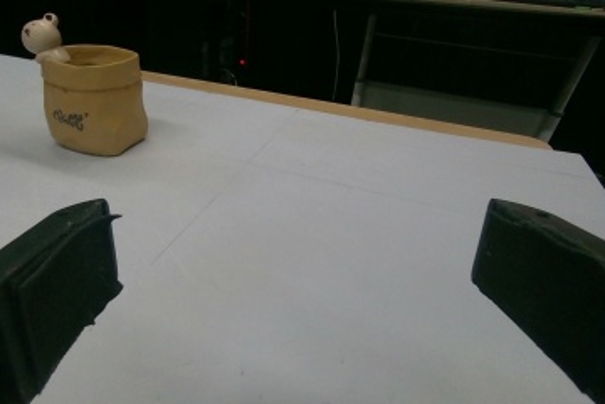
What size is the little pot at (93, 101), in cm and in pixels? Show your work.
True size ≈ 7.9 cm
Edges: (44, 104), (141, 96)
Apparent size = √((141 − 44)² + (104 − 96)²) = 97 px
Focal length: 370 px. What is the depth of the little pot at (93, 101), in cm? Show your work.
Depth = focal length × true size ÷ apparent size = 370 × 7.9 ÷ 97 = 30.1 cm
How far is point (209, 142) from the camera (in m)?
0.346
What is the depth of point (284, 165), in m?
0.311
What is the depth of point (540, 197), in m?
0.285
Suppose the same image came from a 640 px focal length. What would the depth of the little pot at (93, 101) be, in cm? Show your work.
Depth = focal length × true size ÷ apparent size = 640 × 7.9 ÷ 97 = 52.1 cm
